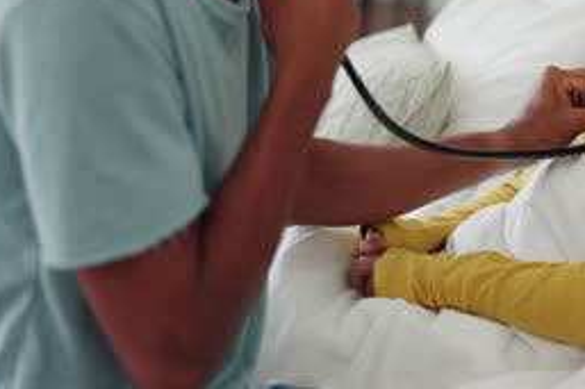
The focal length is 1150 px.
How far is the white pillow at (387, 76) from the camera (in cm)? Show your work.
Edge pixels: (326, 104), (452, 104)
Real span ≈ 21.3 cm
Apparent span = 452 − 326 = 126 px
Distance from the camera = focal length × real span ÷ apparent span = 1150 × 21.3 ÷ 126 = 194.4 cm
